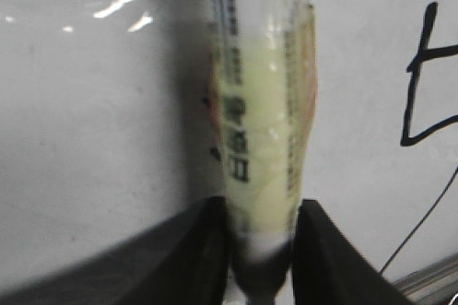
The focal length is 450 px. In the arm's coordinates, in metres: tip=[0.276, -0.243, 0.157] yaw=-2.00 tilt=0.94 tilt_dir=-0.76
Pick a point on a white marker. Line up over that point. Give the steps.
White marker: at (261, 112)
Where the gripper would land: (259, 232)
Offset right in the image ≈ -0.022 m
Offset up in the image ≈ 0.007 m
Image right, in the arm's axes = (cos(yaw), sin(yaw)) = (cos(-2.00), sin(-2.00)) = (-0.416, -0.909)
Image up, in the arm's axes = (-sin(yaw), cos(yaw)) = (0.909, -0.416)
Move = offset right × image right + offset up × image up = -0.022 × (-0.416, -0.909) + 0.007 × (0.909, -0.416) = (0.016, 0.017) m
New position = tip + move = (0.276, -0.243) + (0.016, 0.017) = (0.292, -0.226) m
Length of the move = √(0.016² + 0.017²) = 0.023 m
Lined up before the move (within 0.02 m)? 0.023 ≥ 0.02, so no
